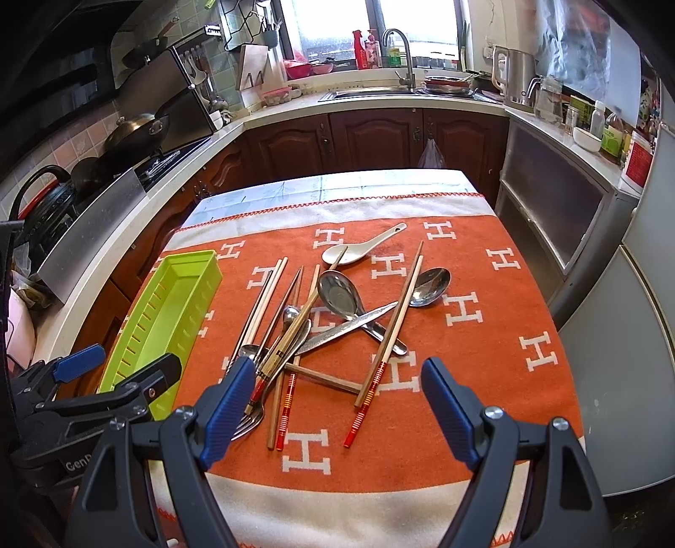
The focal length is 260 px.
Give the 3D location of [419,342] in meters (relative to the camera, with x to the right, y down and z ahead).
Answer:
(0.087, 0.056, 0.262)

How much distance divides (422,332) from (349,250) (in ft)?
0.512

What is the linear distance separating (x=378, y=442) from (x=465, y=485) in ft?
0.312

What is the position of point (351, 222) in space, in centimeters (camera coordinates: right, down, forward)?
(2.2, -11.2, 41.3)

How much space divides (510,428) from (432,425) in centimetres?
16.3

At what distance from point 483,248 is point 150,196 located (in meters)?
0.700

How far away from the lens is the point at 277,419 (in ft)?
0.740

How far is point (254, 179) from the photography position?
39.42 inches

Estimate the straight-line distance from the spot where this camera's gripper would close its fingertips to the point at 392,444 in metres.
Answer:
0.133

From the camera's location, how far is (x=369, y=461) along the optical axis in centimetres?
19.2

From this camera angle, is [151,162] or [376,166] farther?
[376,166]

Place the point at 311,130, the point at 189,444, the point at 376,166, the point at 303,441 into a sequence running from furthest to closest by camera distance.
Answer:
1. the point at 376,166
2. the point at 311,130
3. the point at 303,441
4. the point at 189,444

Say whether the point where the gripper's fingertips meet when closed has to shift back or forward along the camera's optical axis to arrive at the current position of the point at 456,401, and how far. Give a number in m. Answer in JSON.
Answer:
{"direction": "back", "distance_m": 0.046}

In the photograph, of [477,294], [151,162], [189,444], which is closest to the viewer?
[189,444]

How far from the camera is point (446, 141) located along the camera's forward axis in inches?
33.42

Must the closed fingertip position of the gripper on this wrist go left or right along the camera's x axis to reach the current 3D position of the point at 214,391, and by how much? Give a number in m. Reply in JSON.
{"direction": "left", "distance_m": 0.050}

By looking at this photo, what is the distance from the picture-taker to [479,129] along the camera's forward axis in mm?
774

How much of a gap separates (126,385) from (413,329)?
0.863 ft

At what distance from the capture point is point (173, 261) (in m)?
0.370

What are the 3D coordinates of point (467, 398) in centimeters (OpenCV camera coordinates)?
(4.9, 4.1, 8.3)

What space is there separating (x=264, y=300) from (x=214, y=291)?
9.4 centimetres

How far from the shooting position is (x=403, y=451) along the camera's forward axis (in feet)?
0.635

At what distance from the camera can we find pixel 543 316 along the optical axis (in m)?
0.250

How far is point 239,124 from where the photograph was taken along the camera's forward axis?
824 mm

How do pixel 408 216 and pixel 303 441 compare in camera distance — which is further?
pixel 408 216

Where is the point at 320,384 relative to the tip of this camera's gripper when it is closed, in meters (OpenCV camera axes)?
(-0.019, 0.058, 0.119)

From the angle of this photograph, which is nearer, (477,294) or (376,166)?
(477,294)
